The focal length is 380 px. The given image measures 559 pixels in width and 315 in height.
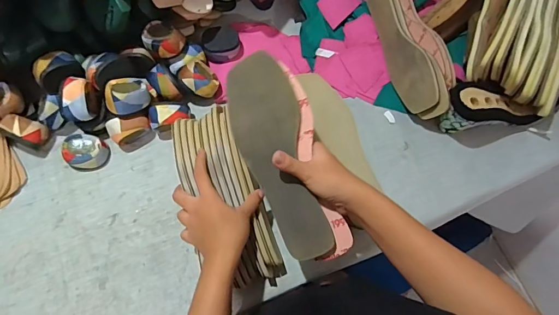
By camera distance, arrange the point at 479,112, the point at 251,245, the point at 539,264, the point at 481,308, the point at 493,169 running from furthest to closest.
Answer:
the point at 539,264 → the point at 493,169 → the point at 479,112 → the point at 251,245 → the point at 481,308

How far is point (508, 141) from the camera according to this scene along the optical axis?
62.9 cm

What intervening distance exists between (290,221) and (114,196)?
297mm

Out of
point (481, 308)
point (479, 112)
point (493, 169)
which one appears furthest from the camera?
point (493, 169)

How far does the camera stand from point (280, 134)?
439 millimetres

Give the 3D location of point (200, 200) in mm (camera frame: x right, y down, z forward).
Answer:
(-98, 54, 478)

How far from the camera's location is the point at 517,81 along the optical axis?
0.539m

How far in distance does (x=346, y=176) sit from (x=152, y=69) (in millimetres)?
366

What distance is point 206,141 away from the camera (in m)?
0.530

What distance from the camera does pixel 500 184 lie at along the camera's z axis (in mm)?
631

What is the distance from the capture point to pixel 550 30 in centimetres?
56.5

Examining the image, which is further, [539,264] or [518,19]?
[539,264]

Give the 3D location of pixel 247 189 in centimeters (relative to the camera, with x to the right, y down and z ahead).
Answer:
(-4.3, 4.3, 51.9)

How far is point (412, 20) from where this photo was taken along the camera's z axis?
2.007 ft

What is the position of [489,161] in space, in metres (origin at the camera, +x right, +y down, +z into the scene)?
(0.341, 0.007, 0.625)

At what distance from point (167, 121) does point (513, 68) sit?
19.71 inches

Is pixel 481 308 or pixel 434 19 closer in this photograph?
pixel 481 308

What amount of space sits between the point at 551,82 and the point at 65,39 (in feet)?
2.411

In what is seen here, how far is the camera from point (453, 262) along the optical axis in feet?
1.233

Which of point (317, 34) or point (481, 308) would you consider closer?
point (481, 308)

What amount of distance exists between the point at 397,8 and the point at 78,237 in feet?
1.981

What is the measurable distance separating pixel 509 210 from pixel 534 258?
191 mm

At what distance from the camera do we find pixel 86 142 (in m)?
0.571
